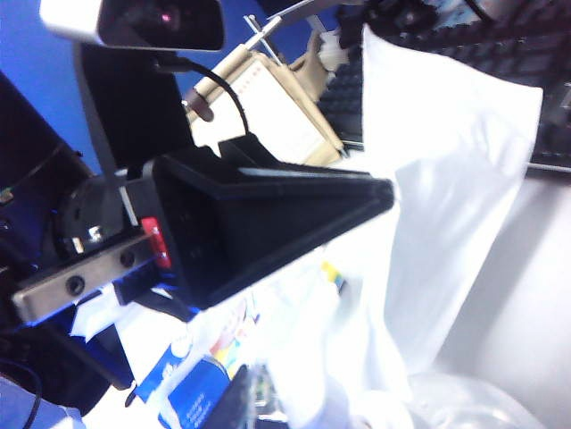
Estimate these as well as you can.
[request] What's the camera's distance to the spot at pixel 215,315?
[reply] Roughly 315 mm from the viewpoint.
[request] Length of the straight line joining the spot at pixel 56,350 and the spot at pixel 351,141?
[reply] 1014 mm or so.
[request] Pick the farther one: the spot at pixel 56,350 or the spot at pixel 34,87.
[reply] The spot at pixel 56,350 is further.
[request] How far is the spot at pixel 520,72 from where the picture was taken?
[reply] Close to 300 mm.
